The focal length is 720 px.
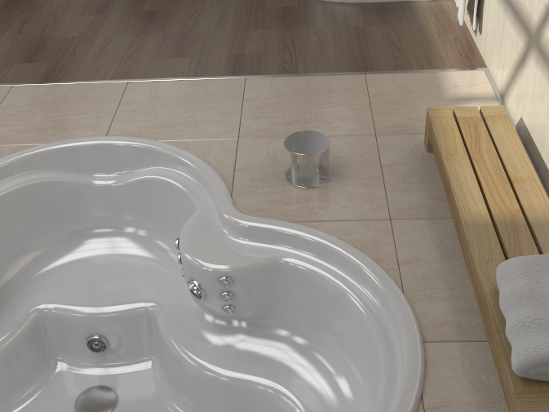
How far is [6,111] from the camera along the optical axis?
290 centimetres

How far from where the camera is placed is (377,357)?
1.90 meters

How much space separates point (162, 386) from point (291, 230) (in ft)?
2.62

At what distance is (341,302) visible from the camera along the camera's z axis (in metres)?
2.08

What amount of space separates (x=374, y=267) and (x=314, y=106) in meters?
0.98

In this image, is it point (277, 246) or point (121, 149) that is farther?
point (121, 149)

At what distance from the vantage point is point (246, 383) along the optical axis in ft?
7.38

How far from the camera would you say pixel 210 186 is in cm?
238

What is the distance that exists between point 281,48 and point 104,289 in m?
1.36

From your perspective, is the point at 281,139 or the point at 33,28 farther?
the point at 33,28

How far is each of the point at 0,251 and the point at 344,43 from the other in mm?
1719

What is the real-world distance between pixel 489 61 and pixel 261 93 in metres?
0.95

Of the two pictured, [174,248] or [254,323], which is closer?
[254,323]

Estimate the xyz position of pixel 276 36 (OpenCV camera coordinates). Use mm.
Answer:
(8, -793, 3369)

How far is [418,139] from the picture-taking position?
258 cm

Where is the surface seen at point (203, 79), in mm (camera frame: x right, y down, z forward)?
(-300, -534, 3043)

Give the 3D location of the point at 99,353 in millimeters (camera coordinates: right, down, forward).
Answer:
(-627, 530, 2603)

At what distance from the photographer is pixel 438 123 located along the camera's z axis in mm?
2393

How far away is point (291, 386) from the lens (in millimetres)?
2215

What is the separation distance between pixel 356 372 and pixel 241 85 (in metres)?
1.36

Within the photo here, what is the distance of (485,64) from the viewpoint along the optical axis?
3031mm

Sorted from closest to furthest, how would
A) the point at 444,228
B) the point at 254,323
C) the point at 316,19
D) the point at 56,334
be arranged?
1. the point at 444,228
2. the point at 254,323
3. the point at 56,334
4. the point at 316,19

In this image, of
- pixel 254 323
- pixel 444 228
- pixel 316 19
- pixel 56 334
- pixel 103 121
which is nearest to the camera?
pixel 444 228
